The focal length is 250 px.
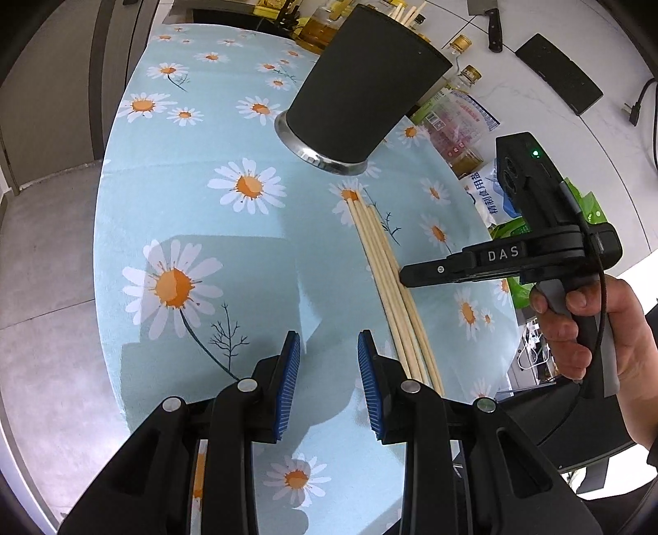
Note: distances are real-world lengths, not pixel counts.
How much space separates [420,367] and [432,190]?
0.28 metres

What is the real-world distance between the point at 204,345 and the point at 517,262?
7.31 inches

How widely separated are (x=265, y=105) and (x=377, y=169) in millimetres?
161

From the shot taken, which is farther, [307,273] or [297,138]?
[297,138]

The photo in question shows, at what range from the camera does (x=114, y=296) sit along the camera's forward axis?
0.333ft

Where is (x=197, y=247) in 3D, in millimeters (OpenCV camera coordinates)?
(-83, -18, 142)

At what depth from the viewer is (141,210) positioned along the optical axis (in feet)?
0.42

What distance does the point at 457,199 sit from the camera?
1.169ft

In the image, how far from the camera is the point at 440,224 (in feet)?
1.03

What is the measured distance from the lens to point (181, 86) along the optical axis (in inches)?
7.64

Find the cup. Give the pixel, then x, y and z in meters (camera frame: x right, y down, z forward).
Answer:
(362,90), at (0.026, -0.155, 0.172)

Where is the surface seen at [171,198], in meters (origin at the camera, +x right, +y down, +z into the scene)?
(-0.109, -0.053, 0.144)

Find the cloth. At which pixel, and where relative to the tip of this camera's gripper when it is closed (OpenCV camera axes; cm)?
(205, 255), offset (-7.7, -4.7, 1.2)

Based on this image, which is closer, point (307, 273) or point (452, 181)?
point (307, 273)

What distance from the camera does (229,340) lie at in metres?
0.13

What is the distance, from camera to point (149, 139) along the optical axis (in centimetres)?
14.9

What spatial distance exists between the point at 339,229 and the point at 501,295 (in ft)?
0.93

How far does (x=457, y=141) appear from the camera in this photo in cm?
34.0

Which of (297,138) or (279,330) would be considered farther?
(297,138)
